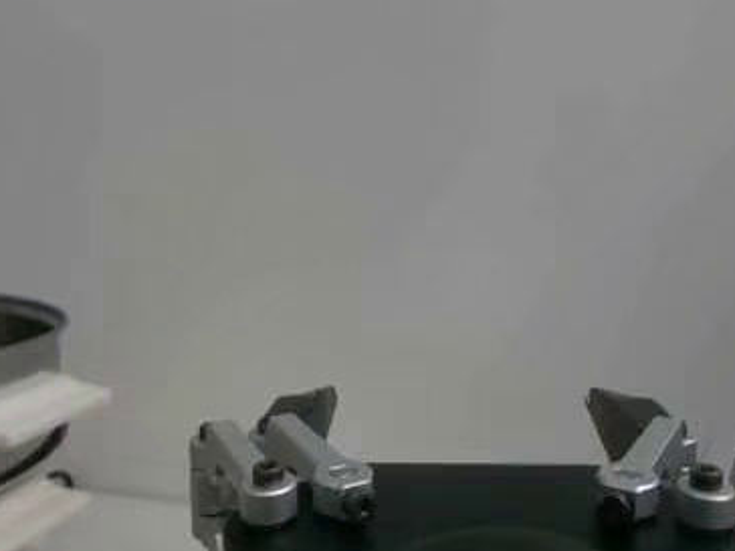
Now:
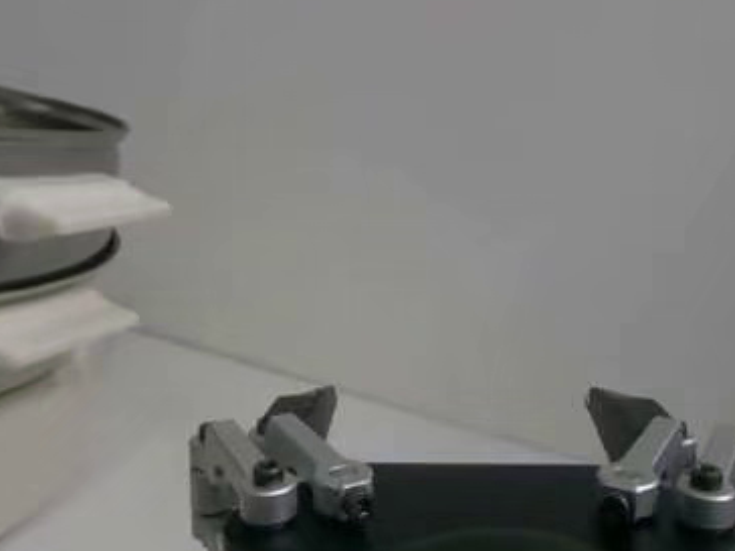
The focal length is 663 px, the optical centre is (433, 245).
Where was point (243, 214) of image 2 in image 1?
[186, 362]
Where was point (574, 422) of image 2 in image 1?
hidden
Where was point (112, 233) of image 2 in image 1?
[58, 425]
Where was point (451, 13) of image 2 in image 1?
[352, 156]
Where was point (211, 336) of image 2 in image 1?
[169, 483]
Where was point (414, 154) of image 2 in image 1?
[338, 285]
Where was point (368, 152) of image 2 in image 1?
[296, 288]
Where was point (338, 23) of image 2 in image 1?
[253, 177]
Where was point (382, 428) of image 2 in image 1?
out of view
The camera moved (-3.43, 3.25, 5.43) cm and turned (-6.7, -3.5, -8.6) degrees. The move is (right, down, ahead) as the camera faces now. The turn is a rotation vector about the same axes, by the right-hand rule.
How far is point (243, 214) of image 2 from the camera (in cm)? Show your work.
In image 1: (186, 362)
Lens distortion: small
With the camera's turn undone = (186, 362) rotated by (6.7, 3.5, 8.6) degrees = (225, 248)
Parallax in y = 248 - 214 = 34 px
Pixels from centre = 248 - 245 = 3 px
Depth = (focal length × move down - pixels from centre × move ahead) / parallax = (663 × 3.25 - 3 × 5.43) / 34 = (2154.75 - 16.29) / 34 = 2138.46 / 34 = 62.9 cm
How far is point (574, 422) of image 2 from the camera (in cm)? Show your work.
In image 1: hidden, so can't triangulate
Depth by eye ≈ 58.0 cm
